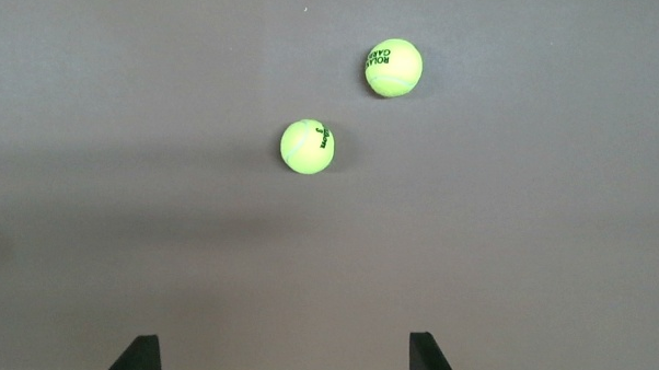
Approach-axis distance from fingertips to the tennis ball at pixel column 394, row 61, please.
It's 34.0 cm.
Please report the left/right offset of the tennis ball at pixel column 394, row 61 from the gripper.
Close to 10.7 cm to the right.
Gripper-frame vertical error to the tennis ball at pixel column 394, row 61?
A correction of 16.4 cm up.
